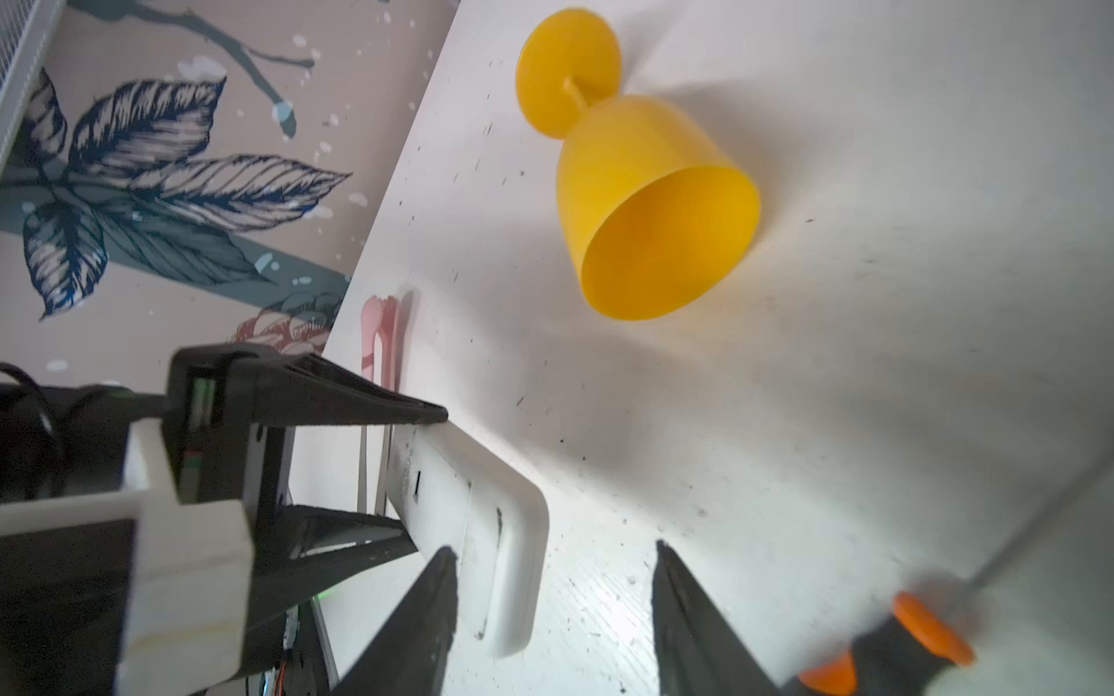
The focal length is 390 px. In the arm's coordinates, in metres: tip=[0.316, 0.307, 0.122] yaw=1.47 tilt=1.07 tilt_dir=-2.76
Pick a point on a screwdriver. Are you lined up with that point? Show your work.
Screwdriver: pixel (893, 646)
Going straight down, the gripper lands at: (713, 547)
Gap right in the picture: about 0.056 m
Gap up in the picture: about -0.025 m
Picture right, in the arm's axes = (cos(yaw), sin(yaw)) = (cos(1.47), sin(1.47)) = (0.101, 0.995)
Picture up, in the arm's axes = (-sin(yaw), cos(yaw)) = (-0.995, 0.101)
Move = gap right * picture right + gap up * picture up = 0.056 * (0.101, 0.995) + (-0.025) * (-0.995, 0.101) = (0.031, 0.053) m
Goal = tip + move = (0.316, 0.307) + (0.031, 0.053) = (0.347, 0.360) m
Length of the move = sqrt(0.031^2 + 0.053^2) = 0.061 m
Lined up (within 0.02 m)? 0.061 >= 0.02, so no
